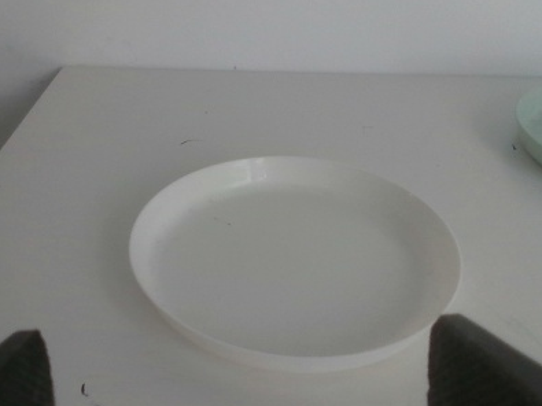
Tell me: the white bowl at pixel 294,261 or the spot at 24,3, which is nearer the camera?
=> The white bowl at pixel 294,261
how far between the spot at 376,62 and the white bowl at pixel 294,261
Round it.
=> 31 centimetres
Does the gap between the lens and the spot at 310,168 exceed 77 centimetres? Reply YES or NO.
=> NO
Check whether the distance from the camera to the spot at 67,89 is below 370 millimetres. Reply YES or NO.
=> NO
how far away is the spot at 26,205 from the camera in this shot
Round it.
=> 43 centimetres
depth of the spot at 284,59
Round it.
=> 63 centimetres
